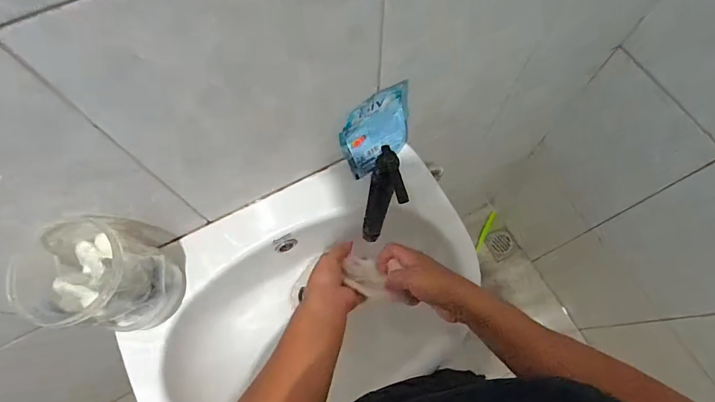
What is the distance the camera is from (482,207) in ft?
4.253

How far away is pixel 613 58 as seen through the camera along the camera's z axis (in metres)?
0.751

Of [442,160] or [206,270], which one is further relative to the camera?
[442,160]

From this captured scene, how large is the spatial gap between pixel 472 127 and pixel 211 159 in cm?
91.5

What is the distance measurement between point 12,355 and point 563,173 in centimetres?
165.8

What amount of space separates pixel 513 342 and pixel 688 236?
643 millimetres

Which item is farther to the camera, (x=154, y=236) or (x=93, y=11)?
(x=154, y=236)

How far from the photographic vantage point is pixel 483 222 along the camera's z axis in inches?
52.63

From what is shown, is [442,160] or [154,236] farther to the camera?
[442,160]

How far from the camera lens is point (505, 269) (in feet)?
4.420

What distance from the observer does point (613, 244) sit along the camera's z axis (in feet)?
3.151

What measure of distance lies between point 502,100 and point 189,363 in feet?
3.066

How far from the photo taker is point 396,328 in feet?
1.932

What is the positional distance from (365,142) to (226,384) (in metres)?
0.385

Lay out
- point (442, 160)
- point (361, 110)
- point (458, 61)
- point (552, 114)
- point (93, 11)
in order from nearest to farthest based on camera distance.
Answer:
1. point (93, 11)
2. point (361, 110)
3. point (552, 114)
4. point (458, 61)
5. point (442, 160)

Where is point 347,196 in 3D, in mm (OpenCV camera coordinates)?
(-14, -7, 553)

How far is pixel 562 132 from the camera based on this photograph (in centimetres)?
93.5

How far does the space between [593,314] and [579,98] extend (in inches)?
26.48

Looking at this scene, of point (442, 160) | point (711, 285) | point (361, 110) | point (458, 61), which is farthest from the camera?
point (442, 160)

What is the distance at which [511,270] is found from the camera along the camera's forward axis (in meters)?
1.327

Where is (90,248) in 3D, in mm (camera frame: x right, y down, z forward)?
(-272, 48, 398)

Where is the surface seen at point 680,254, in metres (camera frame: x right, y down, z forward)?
(0.670, 0.110, 0.812)

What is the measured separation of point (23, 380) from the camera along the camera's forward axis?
46.46 inches
